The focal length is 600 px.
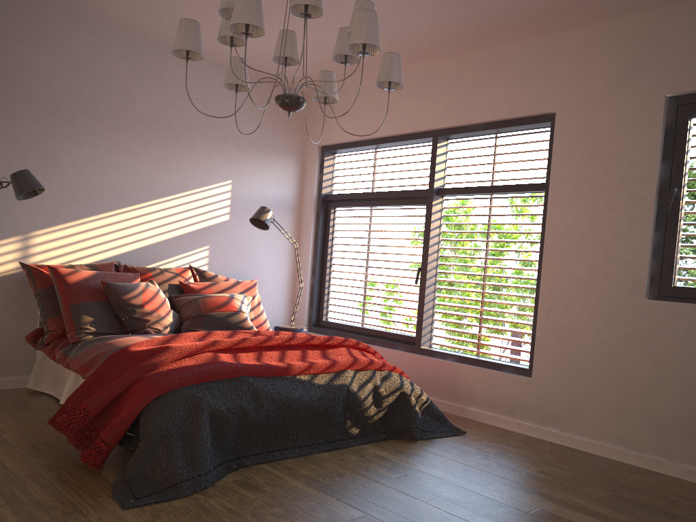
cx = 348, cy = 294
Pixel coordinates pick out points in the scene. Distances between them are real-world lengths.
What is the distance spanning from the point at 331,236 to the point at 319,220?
0.69 feet

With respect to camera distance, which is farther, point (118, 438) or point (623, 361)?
point (623, 361)

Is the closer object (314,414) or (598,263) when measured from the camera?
(314,414)

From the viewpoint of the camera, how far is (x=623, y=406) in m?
3.91

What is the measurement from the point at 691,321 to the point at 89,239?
4420 millimetres

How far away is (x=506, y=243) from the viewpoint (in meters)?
4.77

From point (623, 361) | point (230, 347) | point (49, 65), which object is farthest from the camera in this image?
point (49, 65)

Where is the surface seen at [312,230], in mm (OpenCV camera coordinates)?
(-371, -667, 6266)

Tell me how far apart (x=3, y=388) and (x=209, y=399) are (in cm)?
238

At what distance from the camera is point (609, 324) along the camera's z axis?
3994 mm

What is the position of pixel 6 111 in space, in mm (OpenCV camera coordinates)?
(-2515, -1347, 4431)

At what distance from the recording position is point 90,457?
2964 millimetres

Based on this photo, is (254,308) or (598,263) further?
(254,308)

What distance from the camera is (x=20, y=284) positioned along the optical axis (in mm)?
4594

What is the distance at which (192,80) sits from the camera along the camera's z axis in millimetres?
5411

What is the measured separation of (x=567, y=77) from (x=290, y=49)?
203 cm

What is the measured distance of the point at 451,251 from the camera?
203 inches

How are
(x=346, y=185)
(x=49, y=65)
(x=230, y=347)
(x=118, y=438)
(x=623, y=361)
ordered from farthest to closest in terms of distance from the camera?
(x=346, y=185) → (x=49, y=65) → (x=623, y=361) → (x=230, y=347) → (x=118, y=438)

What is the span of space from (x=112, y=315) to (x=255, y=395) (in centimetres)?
160

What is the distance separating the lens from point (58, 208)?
4.73m

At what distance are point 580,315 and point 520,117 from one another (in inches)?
61.9

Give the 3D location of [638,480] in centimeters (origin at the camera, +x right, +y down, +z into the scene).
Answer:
(171, 110, 354)

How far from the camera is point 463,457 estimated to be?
3743mm
